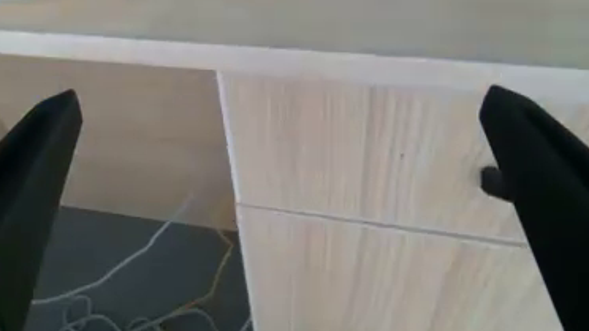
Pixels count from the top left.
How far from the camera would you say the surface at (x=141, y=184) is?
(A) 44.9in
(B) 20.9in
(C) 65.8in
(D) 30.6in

(A) 44.9in

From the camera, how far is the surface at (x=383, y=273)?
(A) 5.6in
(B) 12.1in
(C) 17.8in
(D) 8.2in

(C) 17.8in

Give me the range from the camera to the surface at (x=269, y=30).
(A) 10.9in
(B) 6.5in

(A) 10.9in

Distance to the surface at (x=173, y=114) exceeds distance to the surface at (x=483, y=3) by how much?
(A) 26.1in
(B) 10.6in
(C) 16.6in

(A) 26.1in

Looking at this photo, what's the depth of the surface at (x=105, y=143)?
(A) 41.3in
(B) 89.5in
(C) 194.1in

(A) 41.3in

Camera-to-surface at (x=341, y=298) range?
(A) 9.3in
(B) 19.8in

(B) 19.8in

